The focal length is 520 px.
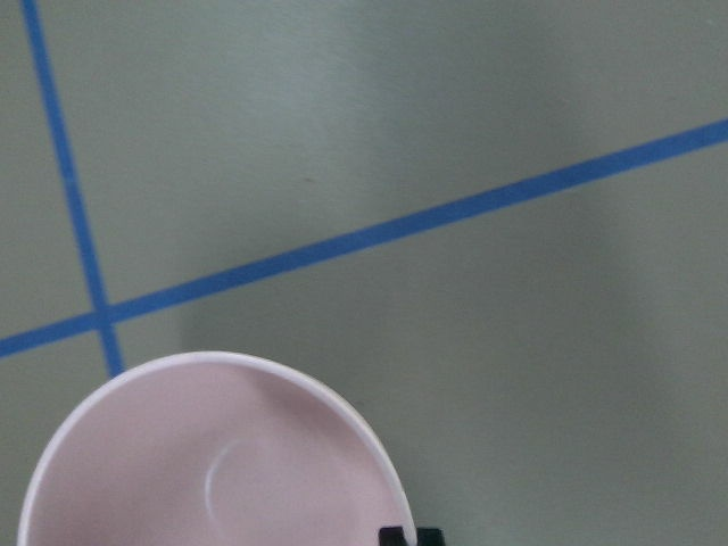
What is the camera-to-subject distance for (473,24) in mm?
263

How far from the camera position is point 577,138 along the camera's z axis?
0.834 feet

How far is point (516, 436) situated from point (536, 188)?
119 mm

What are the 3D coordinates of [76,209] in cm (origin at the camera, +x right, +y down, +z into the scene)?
(-15.2, -3.2, 27.7)

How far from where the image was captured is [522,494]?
0.245 m

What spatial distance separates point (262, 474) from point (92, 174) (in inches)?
7.06

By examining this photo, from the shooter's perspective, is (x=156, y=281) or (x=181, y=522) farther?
(x=156, y=281)

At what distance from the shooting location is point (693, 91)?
0.250 metres

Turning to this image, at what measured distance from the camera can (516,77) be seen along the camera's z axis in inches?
10.20

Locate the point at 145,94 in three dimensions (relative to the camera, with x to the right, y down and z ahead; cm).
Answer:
(-11.6, -9.3, 27.7)

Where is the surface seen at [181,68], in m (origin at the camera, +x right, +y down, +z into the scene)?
(-0.096, -0.107, 0.276)

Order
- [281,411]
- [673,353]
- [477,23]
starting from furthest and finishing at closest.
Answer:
[477,23] > [673,353] > [281,411]

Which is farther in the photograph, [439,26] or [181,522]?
[439,26]

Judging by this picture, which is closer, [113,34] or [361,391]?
[361,391]

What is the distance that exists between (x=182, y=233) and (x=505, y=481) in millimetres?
200

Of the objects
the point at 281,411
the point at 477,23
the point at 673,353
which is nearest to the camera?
the point at 281,411

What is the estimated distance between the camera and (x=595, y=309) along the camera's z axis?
24.8 cm

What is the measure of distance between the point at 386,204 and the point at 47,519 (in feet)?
0.609

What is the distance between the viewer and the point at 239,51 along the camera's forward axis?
0.274m

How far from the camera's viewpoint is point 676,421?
0.789ft

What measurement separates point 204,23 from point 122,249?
0.416ft

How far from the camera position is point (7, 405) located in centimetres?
27.3

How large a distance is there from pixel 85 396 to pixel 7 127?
152 mm
